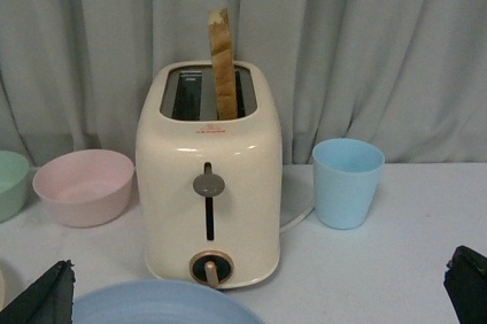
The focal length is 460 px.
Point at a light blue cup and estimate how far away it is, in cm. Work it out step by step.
Location: (350, 195)
Endpoints: (348, 139), (348, 229)
Span in pixels = 229 - 139 = 90 px
Real span ≈ 10.1 cm
Depth = focal length * real span / span in pixels = 460 * 10.1 / 90 = 51.6 cm
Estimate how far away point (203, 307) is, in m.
0.399
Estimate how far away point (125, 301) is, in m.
0.406
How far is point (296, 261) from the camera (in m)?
0.469
